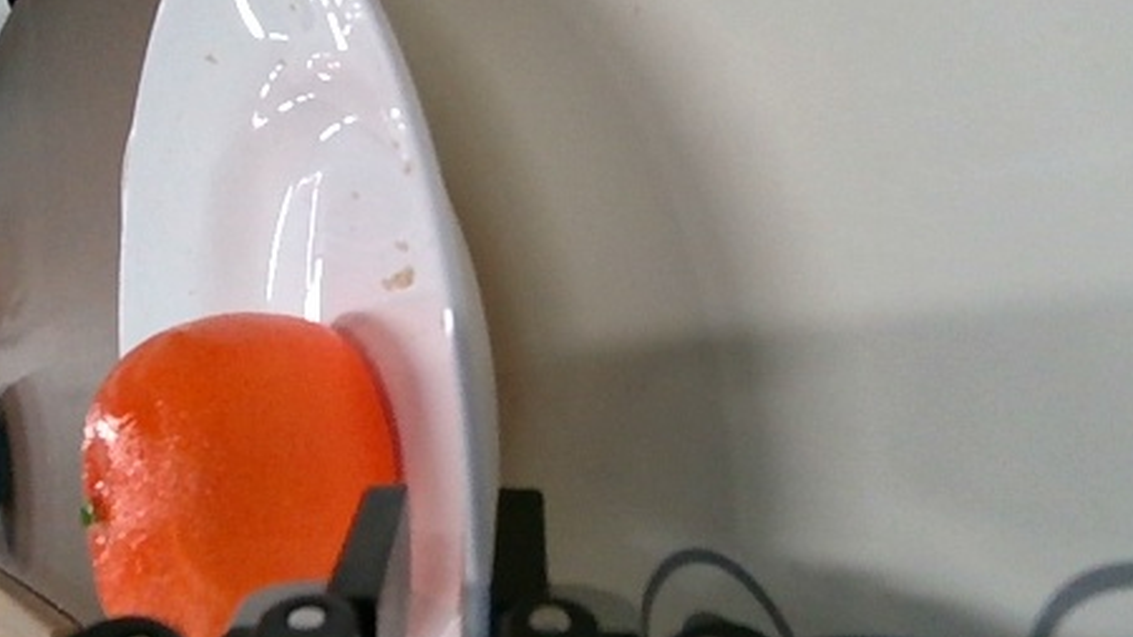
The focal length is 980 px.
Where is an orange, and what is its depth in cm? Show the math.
Location: (235, 467)
Edge pixels: (88, 545), (375, 378)
Size in pixels = sqrt((375 - 88)^2 + (545 - 378)^2) = 332 px
Physical size ≈ 6.4 cm
Depth = focal length * physical size / size in pixels = 980 * 6.4 / 332 = 18.9 cm
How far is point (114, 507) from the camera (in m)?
0.187
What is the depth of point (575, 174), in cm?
17.8
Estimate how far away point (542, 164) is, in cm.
18.5
